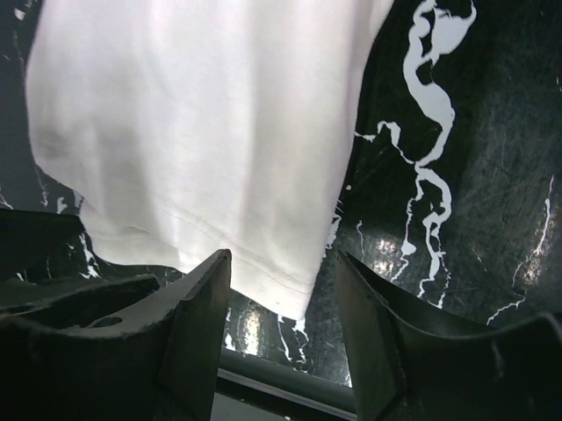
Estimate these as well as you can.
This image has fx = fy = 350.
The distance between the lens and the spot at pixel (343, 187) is 6.9 inches.
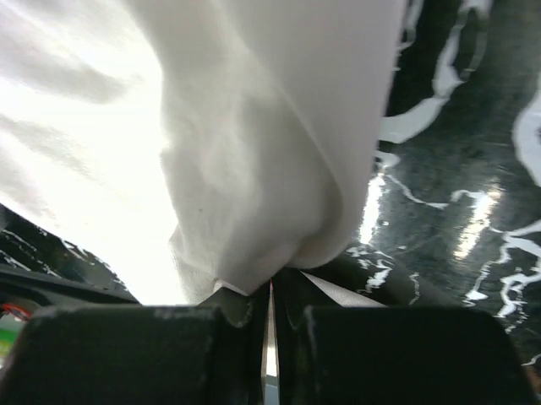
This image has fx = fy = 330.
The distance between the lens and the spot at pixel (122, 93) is 4.0 inches.
